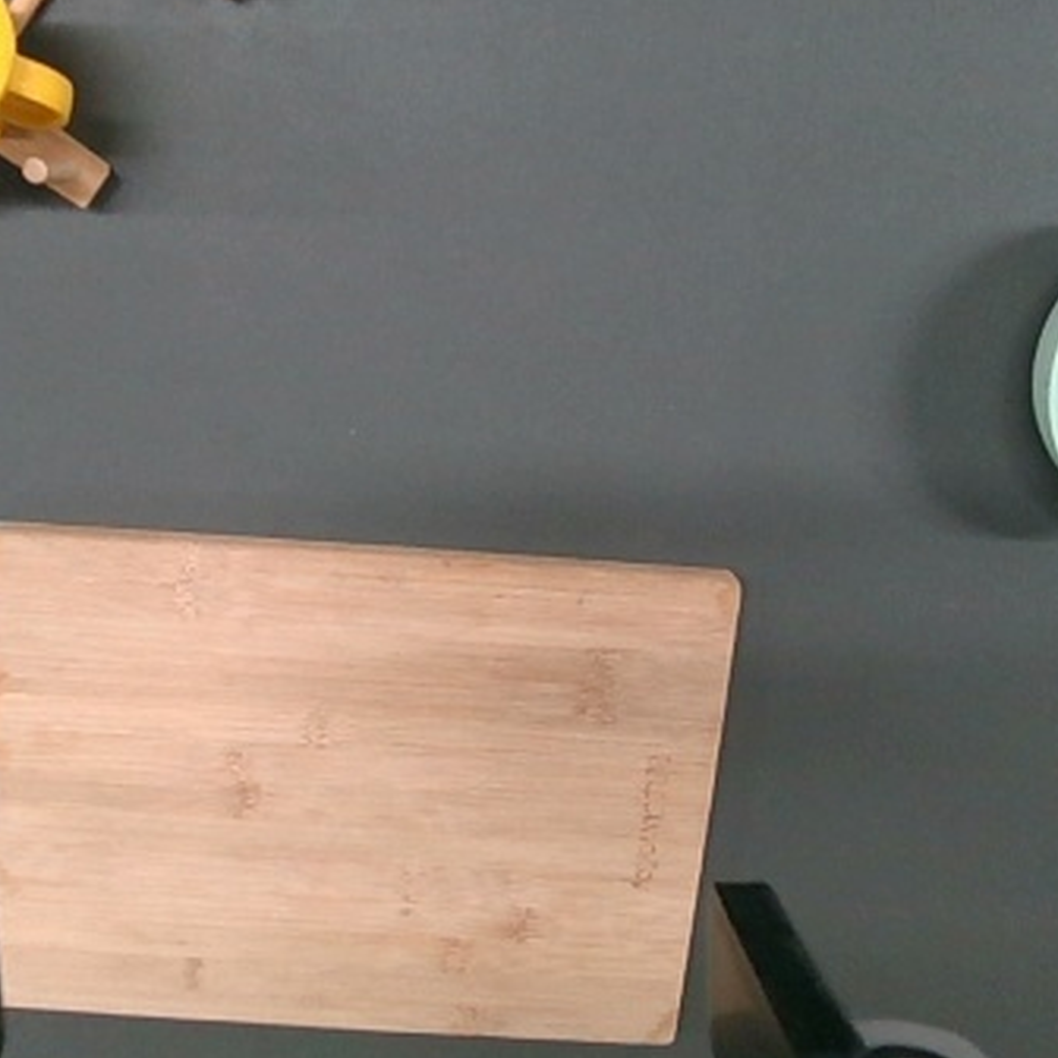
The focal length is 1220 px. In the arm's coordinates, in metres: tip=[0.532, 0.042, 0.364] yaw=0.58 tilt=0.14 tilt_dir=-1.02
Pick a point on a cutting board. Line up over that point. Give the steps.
Cutting board: pixel (316, 782)
Where the gripper would land: (413, 451)
Gap right in the image: about -0.047 m
Gap up in the image: about -0.151 m
Image right, in the arm's axes = (cos(yaw), sin(yaw)) = (cos(0.58), sin(0.58)) = (0.836, 0.548)
Image up, in the arm's axes = (-sin(yaw), cos(yaw)) = (-0.548, 0.836)
Move = gap right * image right + gap up * image up = -0.047 * (0.836, 0.548) + (-0.151) * (-0.548, 0.836) = (0.043, -0.152) m
Target = tip + move = (0.532, 0.042) + (0.043, -0.152) = (0.575, -0.110) m
Length of the move = sqrt(0.043^2 + (-0.152)^2) = 0.158 m
Lined up already (within 0.02 m)? 0.158 >= 0.02, so no
